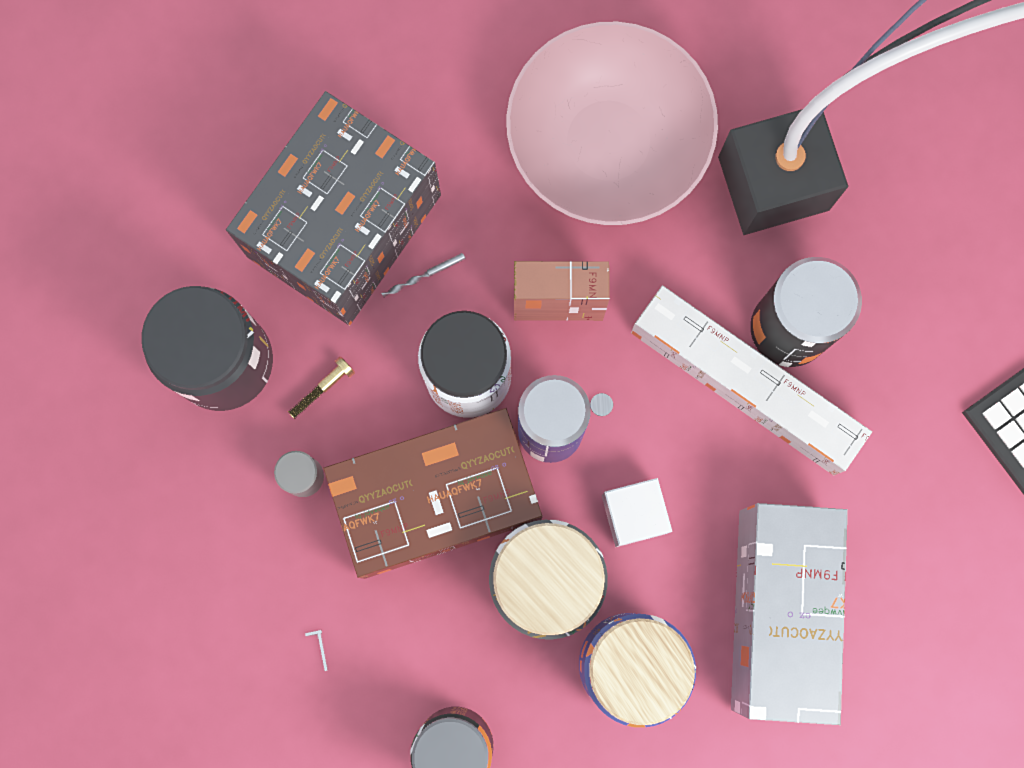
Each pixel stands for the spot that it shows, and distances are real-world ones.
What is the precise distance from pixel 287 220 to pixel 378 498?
22.7cm

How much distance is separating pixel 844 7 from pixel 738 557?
18.89 inches

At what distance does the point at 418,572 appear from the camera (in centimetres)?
119.2

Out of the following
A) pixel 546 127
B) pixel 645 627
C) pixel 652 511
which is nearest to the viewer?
pixel 645 627

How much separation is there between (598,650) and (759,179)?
390 millimetres

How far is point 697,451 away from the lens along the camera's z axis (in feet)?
3.956

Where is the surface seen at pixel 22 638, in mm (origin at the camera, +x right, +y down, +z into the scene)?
(-394, 205, 1185)

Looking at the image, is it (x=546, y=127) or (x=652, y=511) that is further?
(x=546, y=127)

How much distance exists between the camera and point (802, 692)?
108.5 cm

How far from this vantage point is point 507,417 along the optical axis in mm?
1152

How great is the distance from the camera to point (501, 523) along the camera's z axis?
114.0 centimetres

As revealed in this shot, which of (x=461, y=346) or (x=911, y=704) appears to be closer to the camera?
(x=461, y=346)

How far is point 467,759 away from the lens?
3.517 feet

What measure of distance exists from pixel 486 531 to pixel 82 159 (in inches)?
18.52

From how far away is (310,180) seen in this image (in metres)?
1.142

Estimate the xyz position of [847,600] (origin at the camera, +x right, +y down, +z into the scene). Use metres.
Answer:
(0.271, 0.175, 1.188)

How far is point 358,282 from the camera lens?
115.5cm
